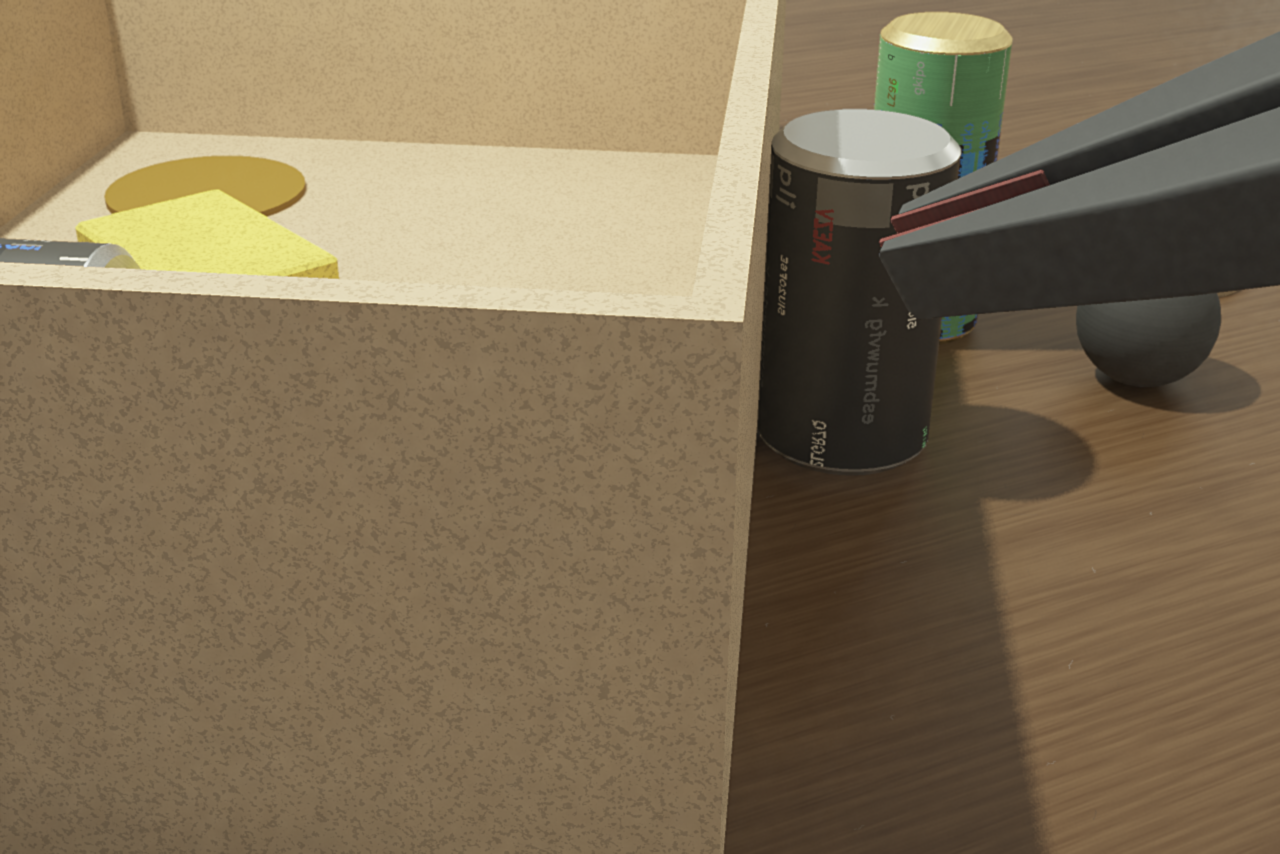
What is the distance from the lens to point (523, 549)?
0.31 m

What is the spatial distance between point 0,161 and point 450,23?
0.25m

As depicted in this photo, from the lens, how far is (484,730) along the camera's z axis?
333 millimetres

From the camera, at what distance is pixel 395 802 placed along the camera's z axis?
0.35m

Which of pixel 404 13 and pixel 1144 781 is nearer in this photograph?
pixel 1144 781

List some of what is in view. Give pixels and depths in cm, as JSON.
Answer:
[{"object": "ball", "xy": [1150, 337], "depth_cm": 59.7}, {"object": "can", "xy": [841, 295], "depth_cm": 52.7}]

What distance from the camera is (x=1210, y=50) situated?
110.1 cm

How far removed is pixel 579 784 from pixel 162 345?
5.17 inches

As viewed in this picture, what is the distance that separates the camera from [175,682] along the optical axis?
1.101ft

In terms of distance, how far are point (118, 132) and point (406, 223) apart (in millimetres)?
235

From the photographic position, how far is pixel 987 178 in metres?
0.28

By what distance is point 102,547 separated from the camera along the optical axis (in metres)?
0.32

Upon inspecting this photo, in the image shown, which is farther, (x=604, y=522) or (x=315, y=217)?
(x=315, y=217)

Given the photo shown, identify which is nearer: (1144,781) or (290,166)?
(1144,781)

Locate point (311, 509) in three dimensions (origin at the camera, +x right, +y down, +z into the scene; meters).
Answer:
(-0.067, 0.017, 0.310)

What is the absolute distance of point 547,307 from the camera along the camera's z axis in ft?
0.93

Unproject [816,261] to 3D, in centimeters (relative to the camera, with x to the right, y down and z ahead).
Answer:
(6.1, -5.7, 52.5)

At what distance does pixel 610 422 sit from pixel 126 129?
70.8 cm
